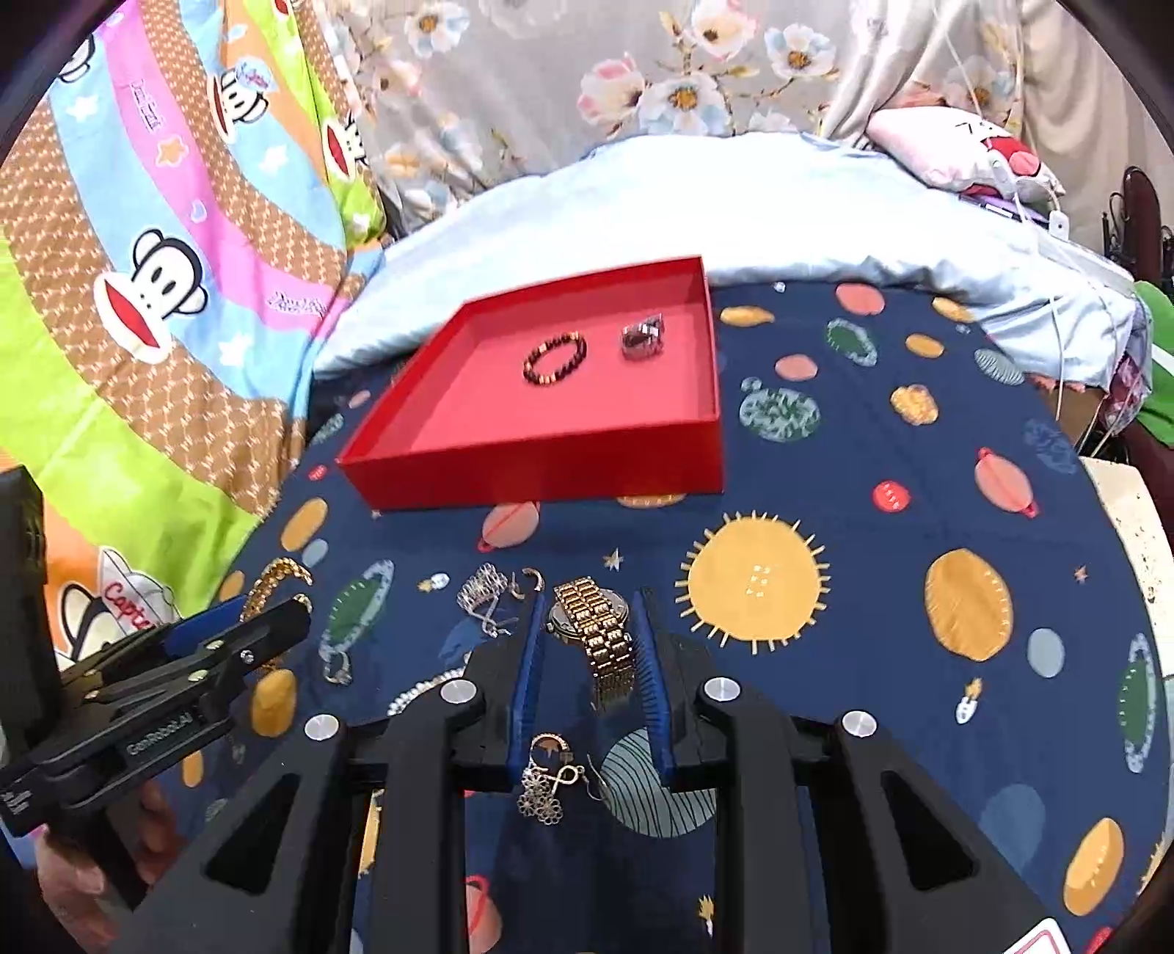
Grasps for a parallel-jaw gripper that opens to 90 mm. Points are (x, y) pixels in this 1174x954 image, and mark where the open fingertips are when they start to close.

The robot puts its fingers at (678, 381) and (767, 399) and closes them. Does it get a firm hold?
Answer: Yes

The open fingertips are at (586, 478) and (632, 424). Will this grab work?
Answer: No

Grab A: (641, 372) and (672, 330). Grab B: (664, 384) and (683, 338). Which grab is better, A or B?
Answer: A

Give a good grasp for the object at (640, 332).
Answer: [[613, 342], [675, 352]]

